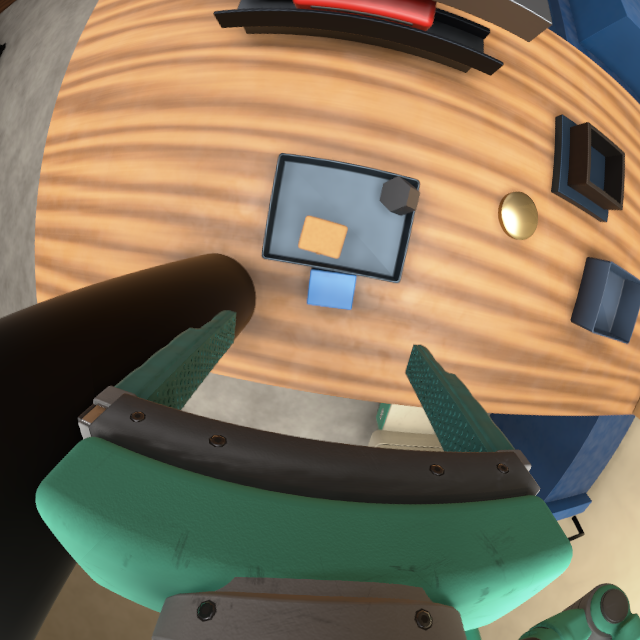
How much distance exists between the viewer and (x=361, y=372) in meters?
0.413

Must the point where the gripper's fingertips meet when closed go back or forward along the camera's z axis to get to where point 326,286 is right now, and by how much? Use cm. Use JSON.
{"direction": "forward", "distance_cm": 14.3}

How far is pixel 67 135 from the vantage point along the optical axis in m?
0.302

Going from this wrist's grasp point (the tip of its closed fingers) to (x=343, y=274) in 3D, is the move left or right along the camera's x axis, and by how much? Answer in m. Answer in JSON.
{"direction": "right", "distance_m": 0.026}

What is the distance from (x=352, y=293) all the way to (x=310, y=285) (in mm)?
52

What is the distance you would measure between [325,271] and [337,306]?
45mm

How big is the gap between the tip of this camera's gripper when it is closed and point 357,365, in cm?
21.4

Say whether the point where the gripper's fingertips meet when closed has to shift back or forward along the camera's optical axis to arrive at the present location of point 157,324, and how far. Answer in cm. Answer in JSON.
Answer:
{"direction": "back", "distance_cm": 4.6}

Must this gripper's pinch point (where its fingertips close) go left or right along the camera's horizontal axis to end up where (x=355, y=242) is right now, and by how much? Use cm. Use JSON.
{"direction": "right", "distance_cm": 4.2}

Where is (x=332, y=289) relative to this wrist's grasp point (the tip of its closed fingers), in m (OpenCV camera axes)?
(0.013, -0.054, 0.144)

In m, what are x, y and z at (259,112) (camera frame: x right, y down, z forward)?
(-0.079, -0.270, 0.309)

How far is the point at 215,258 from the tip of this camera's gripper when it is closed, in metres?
0.198

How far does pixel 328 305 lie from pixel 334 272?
1.62 inches

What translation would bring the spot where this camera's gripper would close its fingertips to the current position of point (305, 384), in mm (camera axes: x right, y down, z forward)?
(-23, 77, 213)

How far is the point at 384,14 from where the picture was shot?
0.583ft

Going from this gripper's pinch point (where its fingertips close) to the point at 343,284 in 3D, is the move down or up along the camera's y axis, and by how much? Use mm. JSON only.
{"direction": "up", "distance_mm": 60}

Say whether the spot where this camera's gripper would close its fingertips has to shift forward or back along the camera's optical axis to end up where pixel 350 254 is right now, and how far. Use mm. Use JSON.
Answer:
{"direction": "forward", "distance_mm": 154}

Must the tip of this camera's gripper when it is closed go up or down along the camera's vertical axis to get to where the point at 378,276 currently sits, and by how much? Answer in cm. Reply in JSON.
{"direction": "up", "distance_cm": 7.0}

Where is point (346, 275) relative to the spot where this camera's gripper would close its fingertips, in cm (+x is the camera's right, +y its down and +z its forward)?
(2.9, -7.0, 13.9)

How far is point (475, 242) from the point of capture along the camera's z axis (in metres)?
0.353
